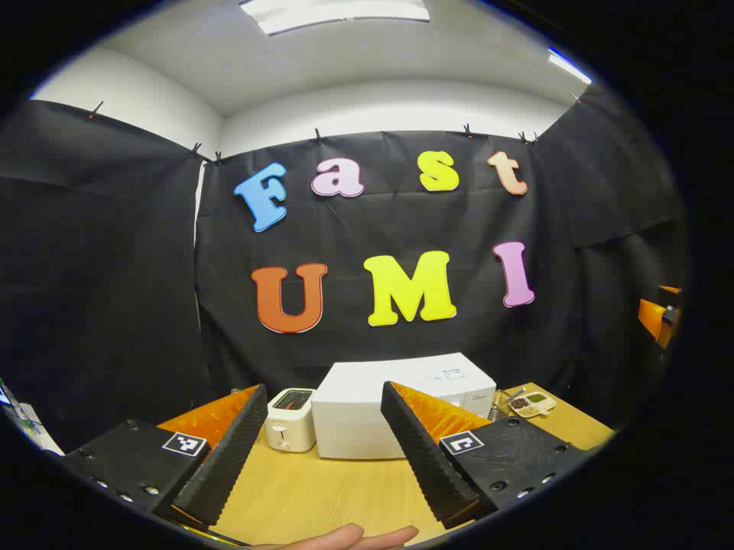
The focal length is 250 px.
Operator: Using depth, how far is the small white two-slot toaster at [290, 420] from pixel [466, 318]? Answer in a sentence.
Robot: Going straight from the small white two-slot toaster at [290, 420] to pixel [466, 318] covers 702 mm.
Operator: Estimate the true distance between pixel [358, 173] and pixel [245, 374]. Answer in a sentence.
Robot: Measured point to point, pixel [358, 173] and pixel [245, 374] are 1082 mm apart.
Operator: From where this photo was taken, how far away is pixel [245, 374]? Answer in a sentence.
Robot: The estimated depth of pixel [245, 374] from the camera is 828 mm.
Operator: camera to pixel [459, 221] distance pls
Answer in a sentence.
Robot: Pixel [459, 221] has a depth from the camera of 929 mm.
